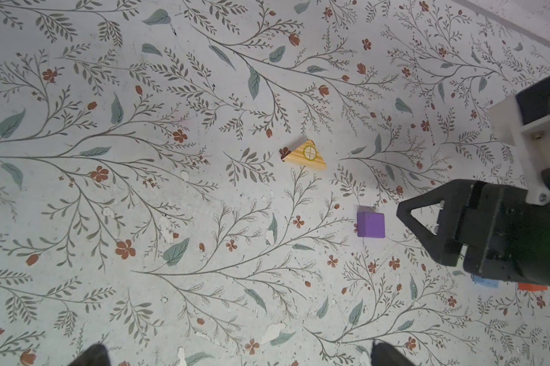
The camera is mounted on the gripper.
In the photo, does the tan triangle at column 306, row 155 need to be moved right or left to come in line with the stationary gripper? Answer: left
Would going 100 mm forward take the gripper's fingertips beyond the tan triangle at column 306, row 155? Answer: No.
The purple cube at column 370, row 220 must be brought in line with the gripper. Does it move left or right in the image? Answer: left
